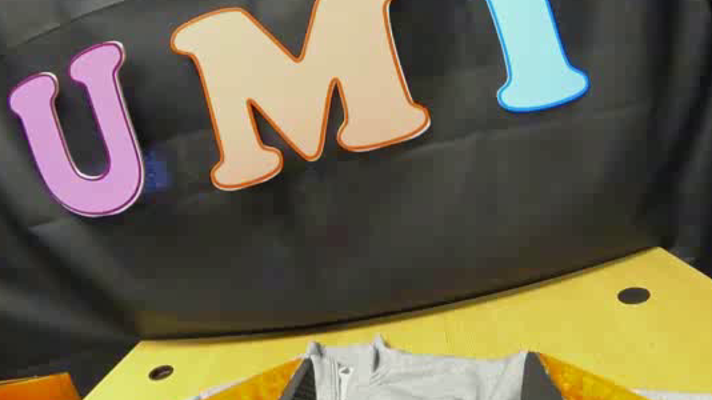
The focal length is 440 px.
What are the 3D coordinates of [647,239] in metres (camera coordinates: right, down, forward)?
(0.560, 0.094, 0.692)

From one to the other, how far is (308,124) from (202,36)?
0.793 feet

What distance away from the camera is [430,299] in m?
0.711

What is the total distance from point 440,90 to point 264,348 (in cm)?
57.9

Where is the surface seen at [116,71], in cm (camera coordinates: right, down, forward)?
(-40.7, -23.3, 60.6)

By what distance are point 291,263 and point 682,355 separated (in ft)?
2.017

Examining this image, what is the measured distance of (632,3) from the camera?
0.617m

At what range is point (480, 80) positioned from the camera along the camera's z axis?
2.138ft

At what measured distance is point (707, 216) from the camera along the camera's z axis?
693mm

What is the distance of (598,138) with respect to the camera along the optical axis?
25.74 inches

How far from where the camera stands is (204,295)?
72.8 cm

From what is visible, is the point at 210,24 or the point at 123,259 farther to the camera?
the point at 123,259

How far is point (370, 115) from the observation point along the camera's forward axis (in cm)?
65.5

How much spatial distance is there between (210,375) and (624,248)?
31.18 inches

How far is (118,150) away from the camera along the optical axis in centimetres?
64.1

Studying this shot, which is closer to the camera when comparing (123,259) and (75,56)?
(75,56)

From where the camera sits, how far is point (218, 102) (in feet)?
2.086

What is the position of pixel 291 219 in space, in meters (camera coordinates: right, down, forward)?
(-0.106, 0.036, 0.694)

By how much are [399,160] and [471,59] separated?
22.5cm

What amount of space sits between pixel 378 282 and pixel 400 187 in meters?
0.186
